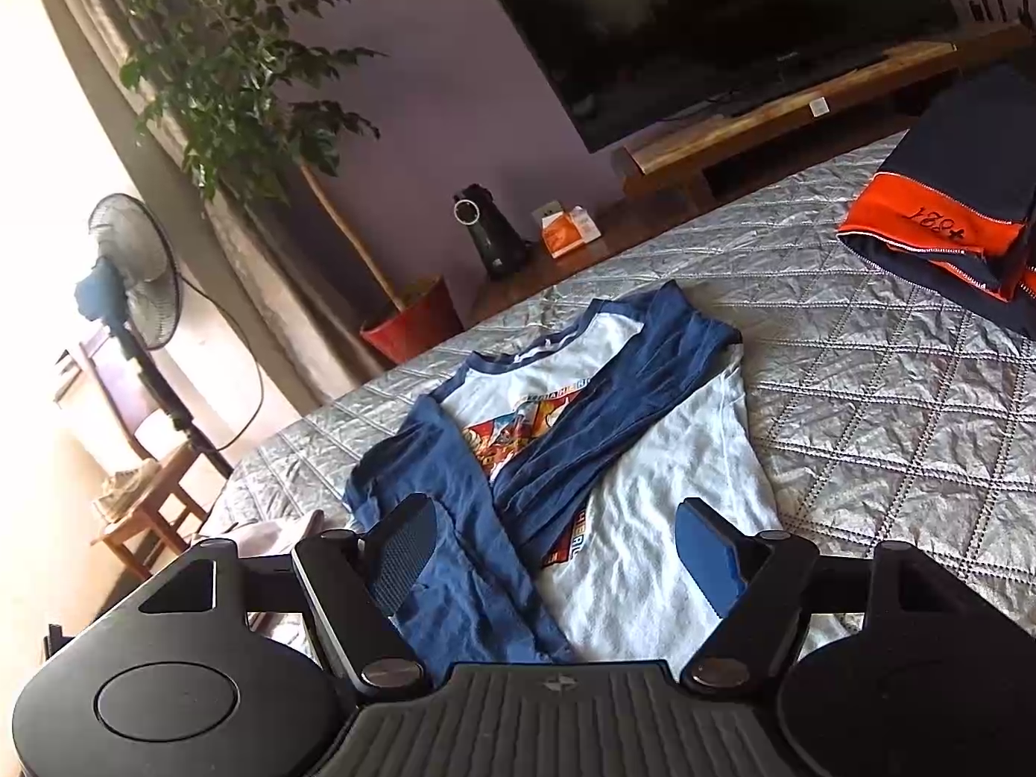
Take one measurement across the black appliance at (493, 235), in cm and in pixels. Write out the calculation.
Actual size ≈ 24.2 cm
Endpoints: (467, 188), (514, 272)
Size in pixels = sqrt((514 - 467)^2 + (272 - 188)^2) = 96 px
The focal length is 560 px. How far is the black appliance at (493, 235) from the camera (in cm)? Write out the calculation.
Depth = focal length * actual size / size in pixels = 560 * 24.2 / 96 = 141.2 cm
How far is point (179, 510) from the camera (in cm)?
151.2
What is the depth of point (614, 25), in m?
1.004
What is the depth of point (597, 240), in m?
1.250
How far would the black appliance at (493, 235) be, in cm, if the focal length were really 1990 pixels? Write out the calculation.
Depth = focal length * actual size / size in pixels = 1990 * 24.2 / 96 = 501.6 cm
